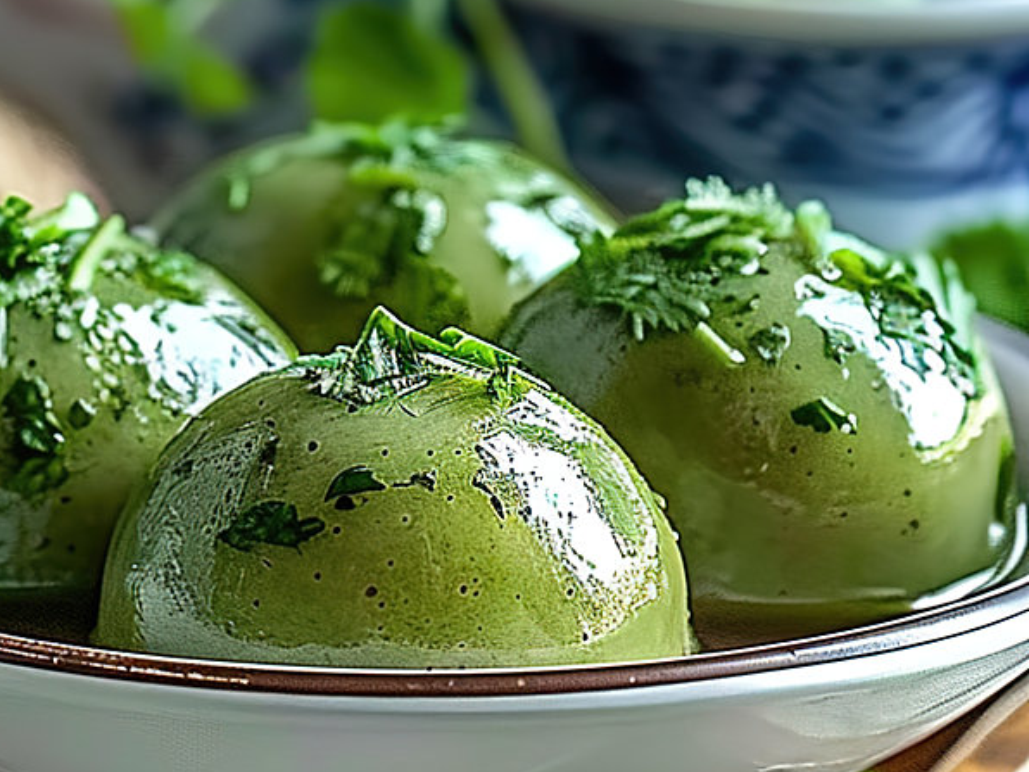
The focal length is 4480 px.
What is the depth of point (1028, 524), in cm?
51.9
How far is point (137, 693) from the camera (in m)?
0.453
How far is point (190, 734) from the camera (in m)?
0.457
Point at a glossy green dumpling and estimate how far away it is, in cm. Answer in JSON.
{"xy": [394, 525], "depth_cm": 46.2}
